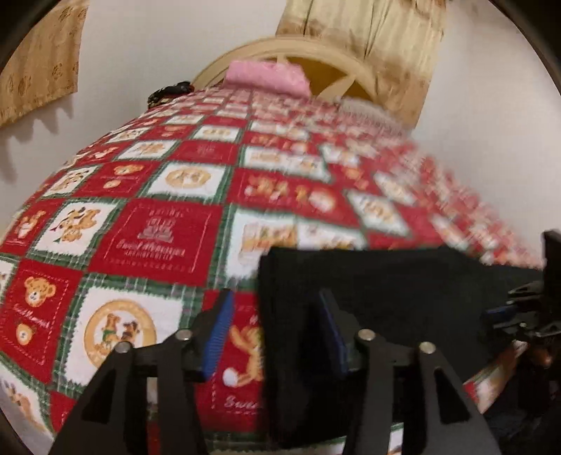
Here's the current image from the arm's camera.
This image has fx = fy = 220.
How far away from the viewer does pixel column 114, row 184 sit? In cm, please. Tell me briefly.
Around 19.7 centimeters.
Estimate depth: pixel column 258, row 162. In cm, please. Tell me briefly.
Approximately 30.2 centimeters.
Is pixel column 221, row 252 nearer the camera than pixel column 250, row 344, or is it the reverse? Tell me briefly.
Pixel column 250, row 344, by the look of it.
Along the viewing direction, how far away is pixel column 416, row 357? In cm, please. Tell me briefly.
Approximately 6.0 centimeters.
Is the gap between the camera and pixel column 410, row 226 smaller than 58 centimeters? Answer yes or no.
yes
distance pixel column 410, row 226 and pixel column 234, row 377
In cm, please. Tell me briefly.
Looks like 30.0 centimeters.
